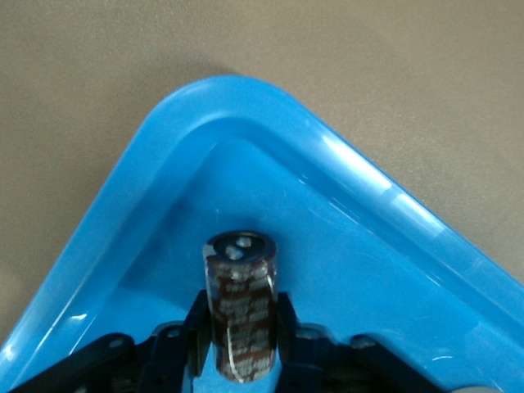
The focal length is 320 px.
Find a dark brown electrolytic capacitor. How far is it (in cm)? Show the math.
Location: (239, 258)
Edges: (211, 310), (276, 303)
Size in pixels = √((276 − 211)² + (310 − 303)²) = 65 px
True size ≈ 2.6 cm
Depth = focal length × true size / size in pixels = 320 × 2.6 / 65 = 12.8 cm
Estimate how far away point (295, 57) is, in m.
0.130
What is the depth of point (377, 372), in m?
0.095
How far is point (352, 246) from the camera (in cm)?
15.7
